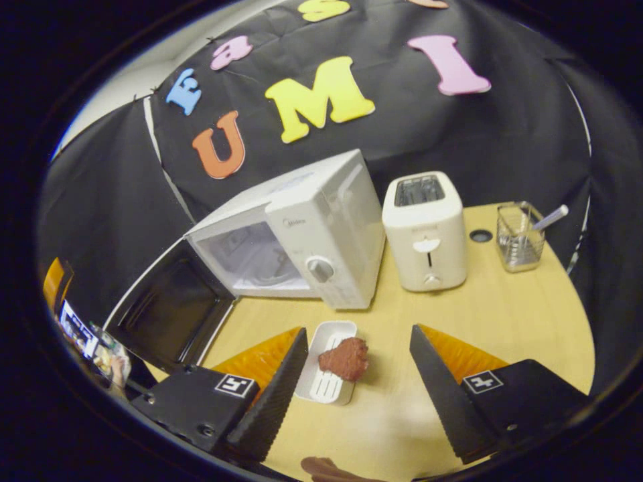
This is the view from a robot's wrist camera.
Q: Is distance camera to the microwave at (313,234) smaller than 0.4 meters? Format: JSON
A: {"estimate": true}
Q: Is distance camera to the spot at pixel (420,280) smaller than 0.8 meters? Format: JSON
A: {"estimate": true}
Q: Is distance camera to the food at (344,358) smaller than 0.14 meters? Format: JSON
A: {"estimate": false}
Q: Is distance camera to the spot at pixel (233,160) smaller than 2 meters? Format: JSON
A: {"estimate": true}
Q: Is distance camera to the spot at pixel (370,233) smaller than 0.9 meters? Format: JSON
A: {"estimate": true}
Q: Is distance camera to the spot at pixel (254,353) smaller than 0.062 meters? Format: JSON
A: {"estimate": false}
